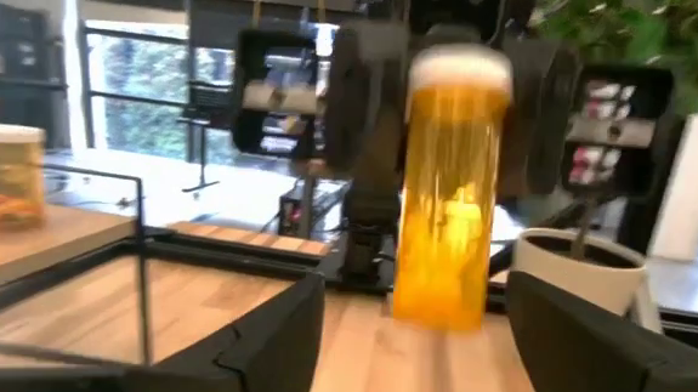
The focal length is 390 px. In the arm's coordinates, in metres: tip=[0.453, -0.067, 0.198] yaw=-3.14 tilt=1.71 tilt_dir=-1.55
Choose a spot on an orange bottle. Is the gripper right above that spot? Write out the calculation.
Orange bottle: pixel (453, 199)
Going straight down, the gripper lands: below the image
Error right in the image ~ 0.004 m
Error up in the image ~ -0.012 m (as if seen from straight overhead; perspective puts the point's pixel above the landing spot)
Image right, in the arm's axes = (cos(yaw), sin(yaw)) = (cos(-3.14), sin(-3.14)) = (-1.000, -0.002)
Image up, in the arm's axes = (-sin(yaw), cos(yaw)) = (0.002, -1.000)
Move = error right * image right + error up * image up = 0.004 * (-1.000, -0.002) + (-0.012) * (0.002, -1.000) = (-0.004, 0.012) m
New position = tip + move = (0.453, -0.067) + (-0.004, 0.012) = (0.449, -0.055) m
Distance to move = sqrt((-0.004)**2 + 0.012**2) = 0.013 m
Lined up (within 0.02 m)? 0.013 < 0.02, so yes
